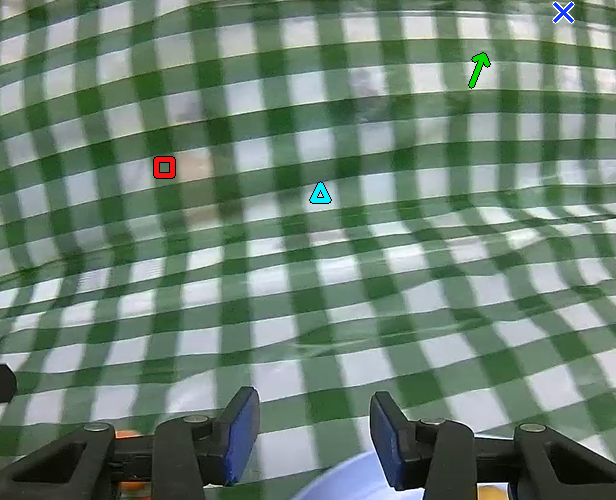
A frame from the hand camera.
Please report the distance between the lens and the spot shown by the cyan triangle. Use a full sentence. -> Looking through the camera, the spot shown by the cyan triangle is about 46.3cm away.
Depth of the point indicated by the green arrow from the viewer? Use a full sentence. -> The range from the camera to the point indicated by the green arrow is 42.4cm.
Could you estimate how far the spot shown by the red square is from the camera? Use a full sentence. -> The depth of the spot shown by the red square is 43.3cm.
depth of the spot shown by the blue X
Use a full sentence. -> From the look of it, the spot shown by the blue X is 41.0cm from the camera.
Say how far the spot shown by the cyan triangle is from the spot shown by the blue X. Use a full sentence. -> The real-world distance between the spot shown by the cyan triangle and the spot shown by the blue X is approximately 36.5cm.
